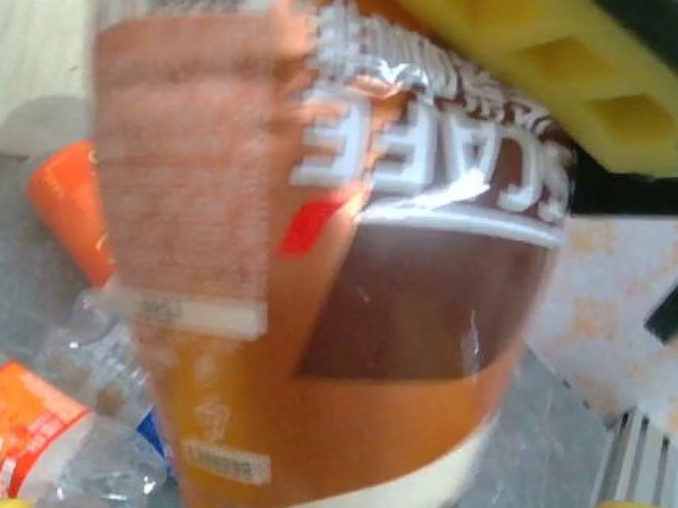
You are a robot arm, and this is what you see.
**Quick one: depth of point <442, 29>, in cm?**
Maybe 6.5 cm.

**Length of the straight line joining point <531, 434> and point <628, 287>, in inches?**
8.1 in or so.

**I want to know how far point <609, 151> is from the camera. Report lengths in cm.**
Looks like 7.6 cm.

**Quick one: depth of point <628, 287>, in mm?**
Around 645 mm.

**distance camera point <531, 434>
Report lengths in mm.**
Depth: 537 mm.

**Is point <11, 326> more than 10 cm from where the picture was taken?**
Yes

